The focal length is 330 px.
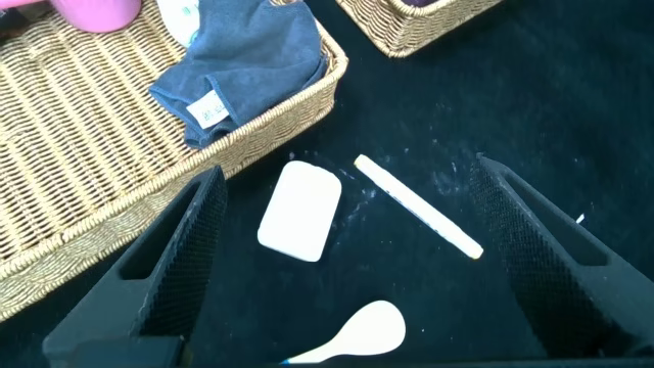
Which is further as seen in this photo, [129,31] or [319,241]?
[129,31]

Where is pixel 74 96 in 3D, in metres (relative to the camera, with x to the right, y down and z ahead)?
(-0.242, -0.085, 0.321)

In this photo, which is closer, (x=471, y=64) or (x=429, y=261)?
(x=429, y=261)

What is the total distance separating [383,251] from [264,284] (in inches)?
4.56

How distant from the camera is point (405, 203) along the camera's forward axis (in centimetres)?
33.2

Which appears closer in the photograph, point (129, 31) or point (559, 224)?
point (559, 224)

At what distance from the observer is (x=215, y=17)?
301mm

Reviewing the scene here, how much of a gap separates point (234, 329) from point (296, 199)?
121mm

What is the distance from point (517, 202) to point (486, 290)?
0.876 ft

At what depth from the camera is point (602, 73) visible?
44.8 centimetres

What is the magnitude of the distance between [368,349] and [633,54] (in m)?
0.55

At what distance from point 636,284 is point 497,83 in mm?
409

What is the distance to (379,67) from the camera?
398 millimetres

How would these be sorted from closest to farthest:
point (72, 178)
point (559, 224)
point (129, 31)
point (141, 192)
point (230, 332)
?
point (559, 224)
point (141, 192)
point (230, 332)
point (72, 178)
point (129, 31)

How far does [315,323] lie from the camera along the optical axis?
28.5 centimetres

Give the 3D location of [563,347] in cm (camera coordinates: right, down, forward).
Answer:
(5.6, 3.8, 7.5)

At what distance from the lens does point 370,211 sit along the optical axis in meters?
0.33

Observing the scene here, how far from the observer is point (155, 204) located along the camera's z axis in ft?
0.88

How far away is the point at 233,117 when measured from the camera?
29.3 cm

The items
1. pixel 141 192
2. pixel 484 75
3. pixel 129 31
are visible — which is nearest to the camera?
pixel 141 192

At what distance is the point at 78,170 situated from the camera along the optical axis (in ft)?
0.97

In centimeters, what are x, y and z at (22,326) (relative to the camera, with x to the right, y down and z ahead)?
(-23.4, 11.3, 25.7)

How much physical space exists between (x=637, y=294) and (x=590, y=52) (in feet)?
1.78
